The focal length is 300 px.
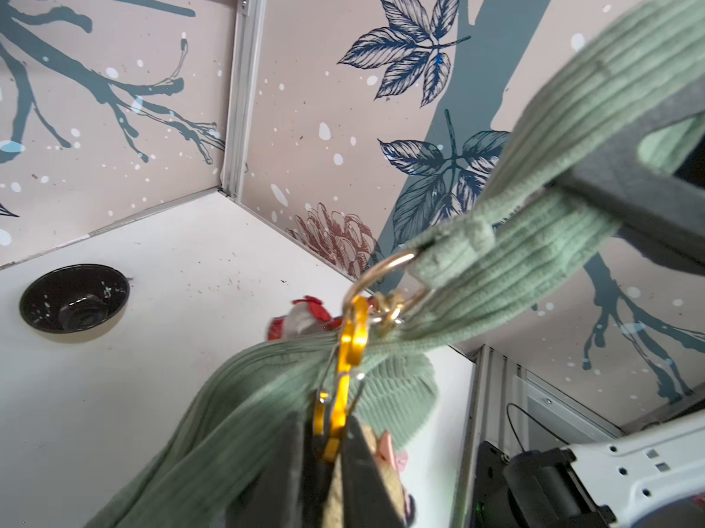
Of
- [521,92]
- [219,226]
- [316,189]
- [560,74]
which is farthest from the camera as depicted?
[316,189]

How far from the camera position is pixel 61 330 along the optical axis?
32.1 centimetres

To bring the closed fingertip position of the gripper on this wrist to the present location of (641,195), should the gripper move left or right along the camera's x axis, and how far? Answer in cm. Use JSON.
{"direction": "right", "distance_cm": 7.3}

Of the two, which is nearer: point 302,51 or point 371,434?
point 371,434

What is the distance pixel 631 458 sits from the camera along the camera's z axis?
0.327m

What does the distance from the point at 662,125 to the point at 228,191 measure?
855mm

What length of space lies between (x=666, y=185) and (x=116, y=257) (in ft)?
2.096

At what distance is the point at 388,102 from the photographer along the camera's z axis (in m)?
0.554

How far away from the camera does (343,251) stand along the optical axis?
2.432 ft

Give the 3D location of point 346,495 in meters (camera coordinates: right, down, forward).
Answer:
(-0.002, 0.048, 0.067)

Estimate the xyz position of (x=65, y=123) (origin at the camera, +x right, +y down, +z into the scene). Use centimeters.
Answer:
(-46.6, -21.4, 43.4)

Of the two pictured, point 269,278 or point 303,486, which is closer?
point 303,486

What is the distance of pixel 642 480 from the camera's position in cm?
30.9

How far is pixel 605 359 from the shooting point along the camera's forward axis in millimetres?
594

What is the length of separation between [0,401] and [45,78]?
412 millimetres

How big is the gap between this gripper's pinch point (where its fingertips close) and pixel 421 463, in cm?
41.9

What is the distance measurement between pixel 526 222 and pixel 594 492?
37.1cm

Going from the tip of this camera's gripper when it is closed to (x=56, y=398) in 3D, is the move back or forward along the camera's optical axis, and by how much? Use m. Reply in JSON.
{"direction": "forward", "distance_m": 0.225}

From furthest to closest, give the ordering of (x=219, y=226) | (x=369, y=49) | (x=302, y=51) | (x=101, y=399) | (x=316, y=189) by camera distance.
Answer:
(x=316, y=189) > (x=219, y=226) > (x=302, y=51) > (x=369, y=49) > (x=101, y=399)

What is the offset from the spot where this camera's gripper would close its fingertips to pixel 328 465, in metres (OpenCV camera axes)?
(0.002, 0.005, -0.011)

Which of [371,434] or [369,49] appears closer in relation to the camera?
[371,434]

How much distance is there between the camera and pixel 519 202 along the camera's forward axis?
78 millimetres

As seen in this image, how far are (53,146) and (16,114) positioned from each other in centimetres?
6.0

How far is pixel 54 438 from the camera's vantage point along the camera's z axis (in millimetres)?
297

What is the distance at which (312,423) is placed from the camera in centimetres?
9.3

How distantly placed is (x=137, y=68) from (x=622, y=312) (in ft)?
3.044

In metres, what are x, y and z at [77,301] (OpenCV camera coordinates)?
(-0.386, 0.050, 0.380)
